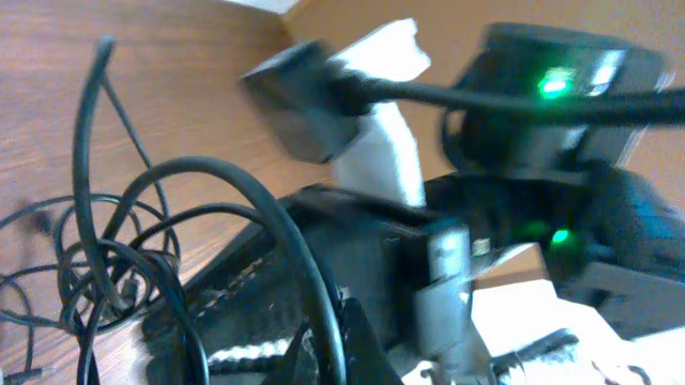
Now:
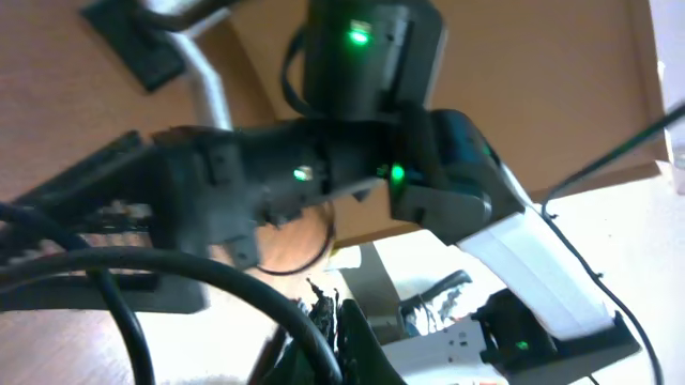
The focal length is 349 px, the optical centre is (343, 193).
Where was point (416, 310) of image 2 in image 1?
[512, 369]
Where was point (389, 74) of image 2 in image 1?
moved
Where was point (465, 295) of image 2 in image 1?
[572, 358]
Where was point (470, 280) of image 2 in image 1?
[577, 340]
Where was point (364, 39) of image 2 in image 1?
moved
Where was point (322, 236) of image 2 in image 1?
hidden
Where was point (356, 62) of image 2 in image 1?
moved
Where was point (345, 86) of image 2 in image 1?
moved
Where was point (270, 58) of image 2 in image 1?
hidden
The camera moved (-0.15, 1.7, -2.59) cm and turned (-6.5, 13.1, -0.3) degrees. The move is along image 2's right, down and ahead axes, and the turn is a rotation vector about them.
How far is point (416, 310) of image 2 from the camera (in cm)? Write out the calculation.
Match in image 1: (512, 369)
Lens distortion: small
Corrected for the turn = (512, 369) rotated by (6.5, -13.1, 0.3) degrees = (416, 311)
Parallax in y = 311 - 310 = 1 px, too small to triangulate
Depth ≈ 256.1 cm
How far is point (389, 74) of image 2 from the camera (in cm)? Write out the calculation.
Match in image 1: it moved, so can't triangulate
Depth ≈ 18.0 cm
